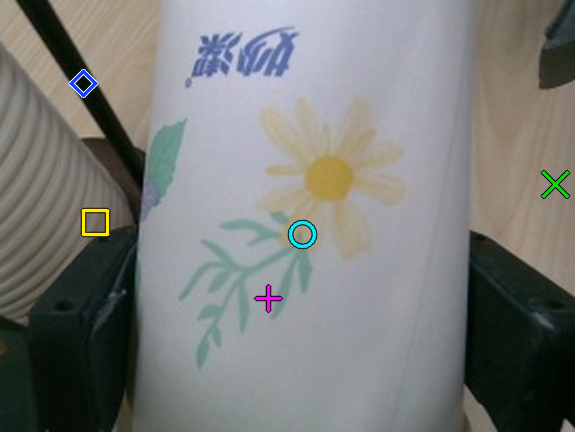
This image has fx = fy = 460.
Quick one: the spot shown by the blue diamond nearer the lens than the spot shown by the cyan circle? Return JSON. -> {"estimate": false}
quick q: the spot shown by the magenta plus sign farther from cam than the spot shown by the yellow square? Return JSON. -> {"estimate": false}
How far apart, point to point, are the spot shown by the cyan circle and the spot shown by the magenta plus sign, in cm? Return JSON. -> {"estimate_cm": 0.9}
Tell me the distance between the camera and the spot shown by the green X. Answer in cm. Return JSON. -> {"estimate_cm": 18.0}
